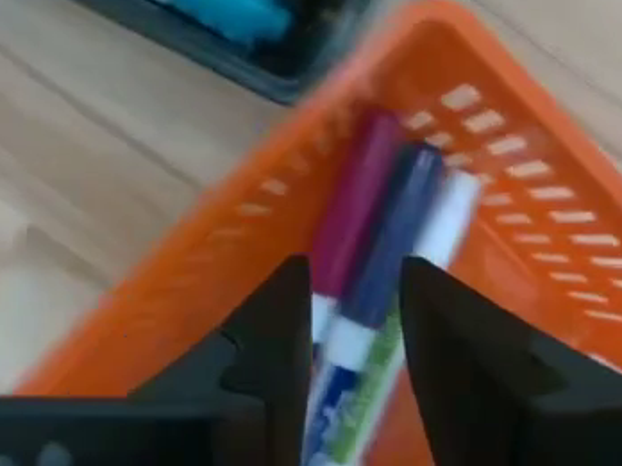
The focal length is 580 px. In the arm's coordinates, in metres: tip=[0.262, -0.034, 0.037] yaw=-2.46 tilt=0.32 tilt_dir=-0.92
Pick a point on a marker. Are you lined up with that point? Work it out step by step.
Marker: pixel (353, 372)
Where the gripper would land: (345, 252)
Gap right in the picture ≈ 0.001 m
Gap up in the picture ≈ -0.027 m
Picture right, in the arm's axes = (cos(yaw), sin(yaw)) = (cos(-2.46), sin(-2.46)) = (-0.777, -0.630)
Picture up, in the arm's axes = (-sin(yaw), cos(yaw)) = (0.630, -0.777)
Move = gap right × picture right + gap up × picture up = 0.001 × (-0.777, -0.630) + (-0.027) × (0.630, -0.777) = (-0.018, 0.020) m
Goal = tip + move = (0.262, -0.034) + (-0.018, 0.020) = (0.244, -0.014) m
Length of the move = √((-0.018)² + 0.020²) = 0.027 m
Lined up (within 0.02 m)? 0.027 ≥ 0.02, so no
